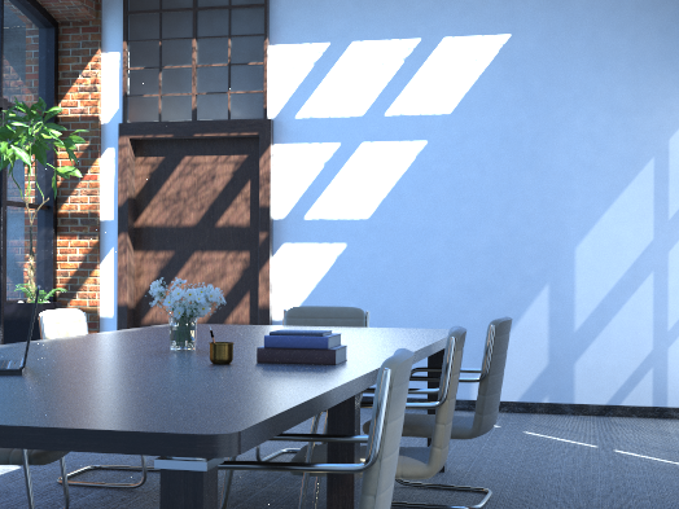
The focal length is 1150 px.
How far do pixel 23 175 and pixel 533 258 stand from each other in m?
4.36

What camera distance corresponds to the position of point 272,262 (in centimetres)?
984

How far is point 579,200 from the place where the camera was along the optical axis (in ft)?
30.5

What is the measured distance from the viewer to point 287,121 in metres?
9.83

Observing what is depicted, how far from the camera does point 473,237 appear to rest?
9.48 meters

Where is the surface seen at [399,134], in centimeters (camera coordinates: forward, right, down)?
(962, 50, -100)

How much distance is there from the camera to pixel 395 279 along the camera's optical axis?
9.61 m

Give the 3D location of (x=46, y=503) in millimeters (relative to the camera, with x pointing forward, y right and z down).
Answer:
(5544, -1436, 1218)

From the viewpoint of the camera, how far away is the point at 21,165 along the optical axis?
383 inches

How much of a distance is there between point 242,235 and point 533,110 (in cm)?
266

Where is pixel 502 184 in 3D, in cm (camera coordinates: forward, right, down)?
(944, 132, -57)

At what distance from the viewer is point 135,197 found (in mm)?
10170

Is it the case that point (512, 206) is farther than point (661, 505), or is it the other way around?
point (512, 206)

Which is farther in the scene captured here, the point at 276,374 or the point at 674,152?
the point at 674,152

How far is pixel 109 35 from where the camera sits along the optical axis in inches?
401

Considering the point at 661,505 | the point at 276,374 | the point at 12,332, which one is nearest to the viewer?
the point at 276,374

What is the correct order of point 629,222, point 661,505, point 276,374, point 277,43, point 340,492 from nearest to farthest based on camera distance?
point 276,374, point 340,492, point 661,505, point 629,222, point 277,43

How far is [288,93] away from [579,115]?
2.43 meters

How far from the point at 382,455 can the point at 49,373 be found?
125 cm

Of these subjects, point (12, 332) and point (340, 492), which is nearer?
point (340, 492)

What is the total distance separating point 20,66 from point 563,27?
4.54 m

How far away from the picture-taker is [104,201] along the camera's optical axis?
10172 millimetres

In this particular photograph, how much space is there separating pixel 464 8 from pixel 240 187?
95.0 inches
